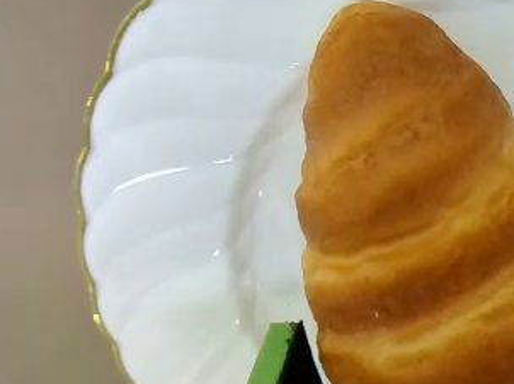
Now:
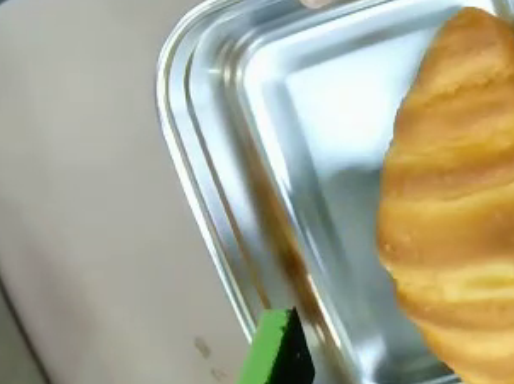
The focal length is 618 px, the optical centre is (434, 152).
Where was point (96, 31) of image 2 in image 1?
out of view
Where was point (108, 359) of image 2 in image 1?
out of view
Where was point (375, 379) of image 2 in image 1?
out of view
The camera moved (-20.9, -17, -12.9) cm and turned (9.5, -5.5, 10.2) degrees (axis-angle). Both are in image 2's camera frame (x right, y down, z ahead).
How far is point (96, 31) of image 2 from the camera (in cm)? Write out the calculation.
In image 1: out of view, so can't triangulate
Depth ≈ 22.2 cm
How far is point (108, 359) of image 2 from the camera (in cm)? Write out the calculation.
In image 1: out of view, so can't triangulate
Depth ≈ 25.1 cm
